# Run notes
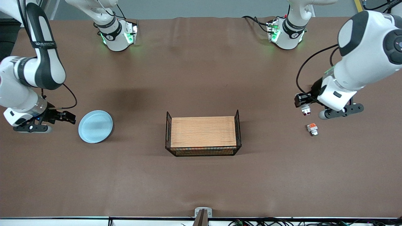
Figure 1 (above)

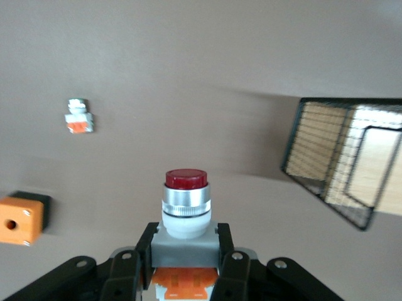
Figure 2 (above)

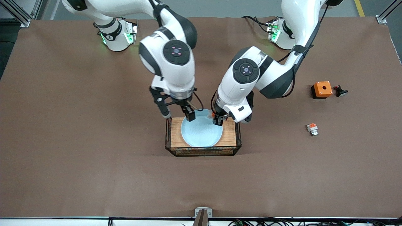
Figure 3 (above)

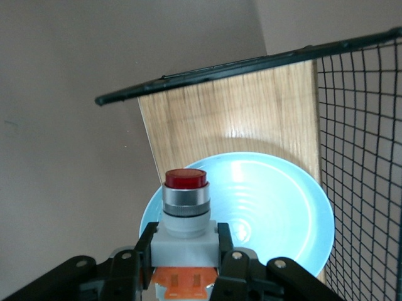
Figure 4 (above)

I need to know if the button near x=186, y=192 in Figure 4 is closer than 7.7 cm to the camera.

no

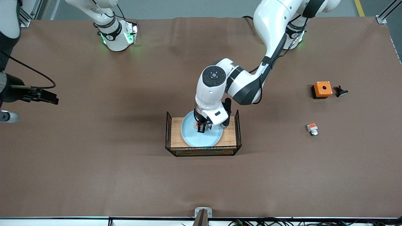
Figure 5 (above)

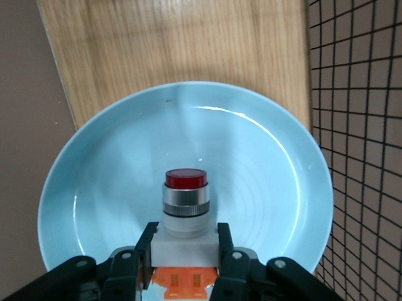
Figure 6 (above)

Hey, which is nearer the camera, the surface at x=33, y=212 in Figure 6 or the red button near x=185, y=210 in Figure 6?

red button near x=185, y=210 in Figure 6

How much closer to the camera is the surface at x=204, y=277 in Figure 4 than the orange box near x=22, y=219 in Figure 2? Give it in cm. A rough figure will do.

32

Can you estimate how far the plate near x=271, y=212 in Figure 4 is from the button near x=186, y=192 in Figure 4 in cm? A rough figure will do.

14

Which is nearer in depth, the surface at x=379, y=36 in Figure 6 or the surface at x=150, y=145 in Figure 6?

surface at x=379, y=36 in Figure 6

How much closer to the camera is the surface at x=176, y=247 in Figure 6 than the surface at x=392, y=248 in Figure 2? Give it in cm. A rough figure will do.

46

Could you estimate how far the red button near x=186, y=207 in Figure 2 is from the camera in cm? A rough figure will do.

13

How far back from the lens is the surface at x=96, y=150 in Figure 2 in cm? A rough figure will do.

49

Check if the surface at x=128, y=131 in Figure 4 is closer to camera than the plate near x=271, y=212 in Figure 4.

no

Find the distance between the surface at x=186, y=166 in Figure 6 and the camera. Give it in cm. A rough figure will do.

16

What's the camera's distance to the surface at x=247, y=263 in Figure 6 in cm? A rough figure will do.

11

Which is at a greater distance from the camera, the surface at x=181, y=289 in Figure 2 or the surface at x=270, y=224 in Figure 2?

surface at x=270, y=224 in Figure 2

